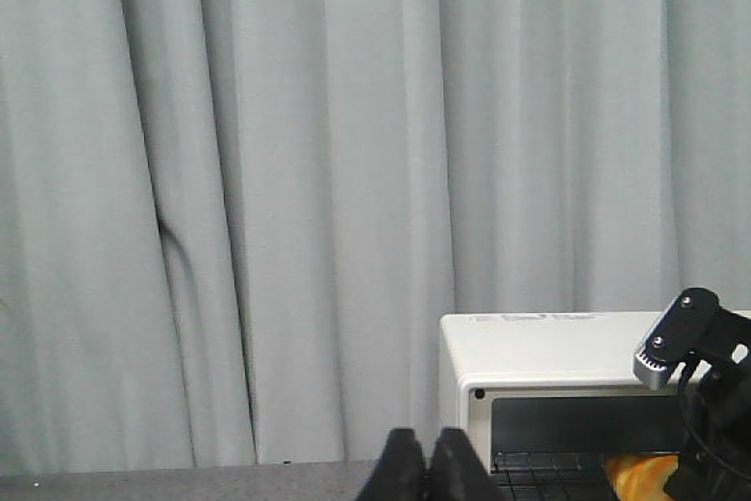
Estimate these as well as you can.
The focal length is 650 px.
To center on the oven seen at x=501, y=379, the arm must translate right.
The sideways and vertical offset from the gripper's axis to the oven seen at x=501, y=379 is 2.4 in right and 6.5 in down.
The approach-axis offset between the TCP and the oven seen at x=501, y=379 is 13.5 in.
